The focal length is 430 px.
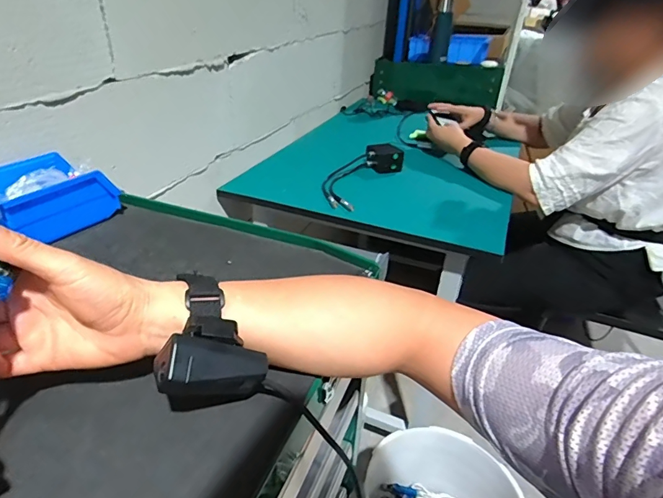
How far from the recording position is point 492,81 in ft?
5.345

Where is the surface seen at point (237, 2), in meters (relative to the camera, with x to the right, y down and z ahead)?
(-0.202, -0.521, 0.910)

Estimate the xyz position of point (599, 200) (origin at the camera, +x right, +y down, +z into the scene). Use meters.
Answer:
(0.610, -0.111, 1.032)

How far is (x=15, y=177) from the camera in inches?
19.98

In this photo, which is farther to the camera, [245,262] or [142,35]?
[142,35]

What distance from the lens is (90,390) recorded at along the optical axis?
324 millimetres

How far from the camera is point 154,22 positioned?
2.343 feet

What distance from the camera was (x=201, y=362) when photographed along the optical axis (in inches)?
10.39

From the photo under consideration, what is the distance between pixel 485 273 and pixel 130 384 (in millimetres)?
1068

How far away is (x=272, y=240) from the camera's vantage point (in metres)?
0.522

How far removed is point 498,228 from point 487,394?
0.614 meters

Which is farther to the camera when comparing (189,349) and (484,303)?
(484,303)

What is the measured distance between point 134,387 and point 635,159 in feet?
3.285

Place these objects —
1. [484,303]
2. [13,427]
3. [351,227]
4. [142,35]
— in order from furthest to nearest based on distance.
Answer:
[484,303] → [351,227] → [142,35] → [13,427]

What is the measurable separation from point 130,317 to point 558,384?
0.906 feet

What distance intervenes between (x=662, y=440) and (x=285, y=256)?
363 mm

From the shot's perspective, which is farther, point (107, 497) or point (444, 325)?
point (444, 325)

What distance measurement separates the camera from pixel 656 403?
232 mm

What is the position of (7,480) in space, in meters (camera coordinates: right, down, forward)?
(-0.207, 0.147, 0.262)

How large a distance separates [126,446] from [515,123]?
1.348 metres

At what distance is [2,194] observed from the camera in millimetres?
483

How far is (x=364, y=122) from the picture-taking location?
5.021 feet

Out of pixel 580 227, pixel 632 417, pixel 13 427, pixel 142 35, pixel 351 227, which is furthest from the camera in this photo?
pixel 580 227
